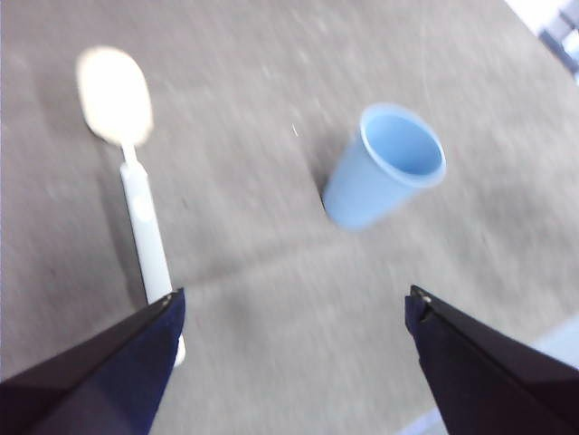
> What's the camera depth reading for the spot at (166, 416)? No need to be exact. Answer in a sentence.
It's roughly 28cm from the lens.
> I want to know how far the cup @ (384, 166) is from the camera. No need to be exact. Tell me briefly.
32cm.
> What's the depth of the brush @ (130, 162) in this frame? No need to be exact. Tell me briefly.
Somewhere near 35cm.
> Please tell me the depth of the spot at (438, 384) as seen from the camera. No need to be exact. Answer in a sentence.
Its depth is about 11cm.
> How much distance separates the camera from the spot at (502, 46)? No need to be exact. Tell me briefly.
78cm from the camera.
